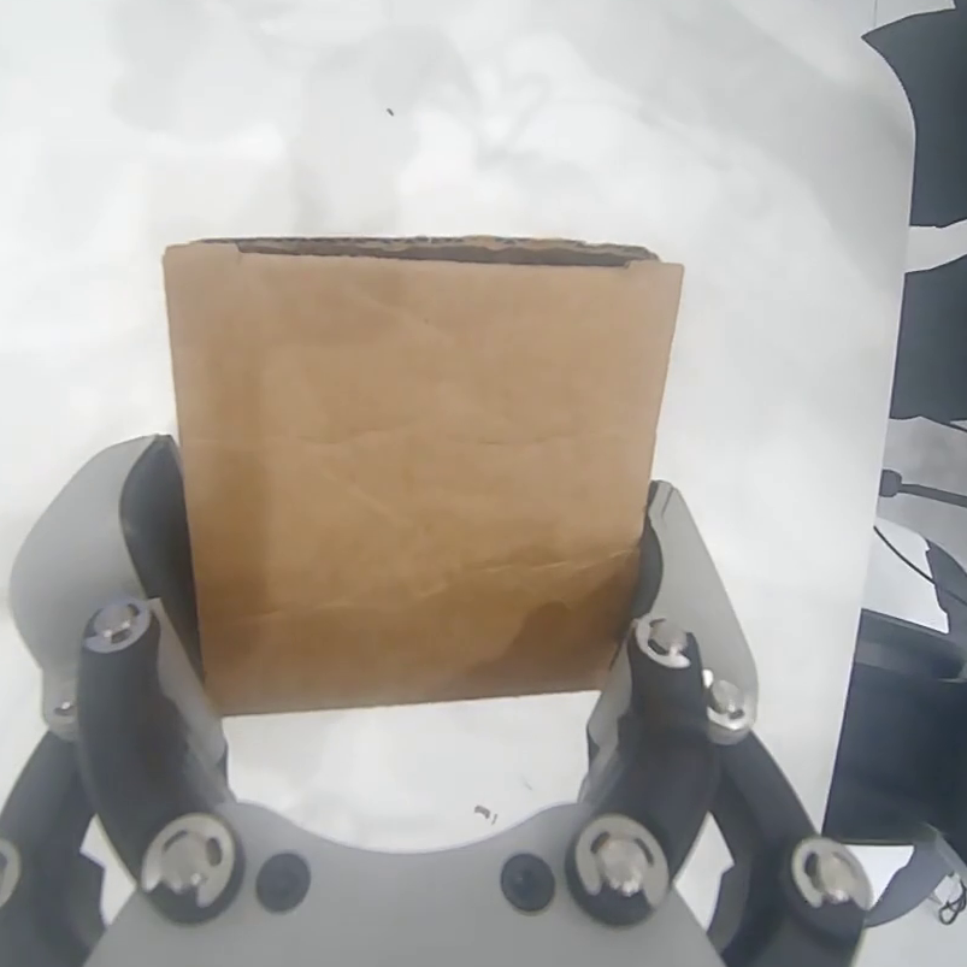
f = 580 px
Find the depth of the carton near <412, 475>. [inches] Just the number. 3.7
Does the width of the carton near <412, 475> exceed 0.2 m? No.
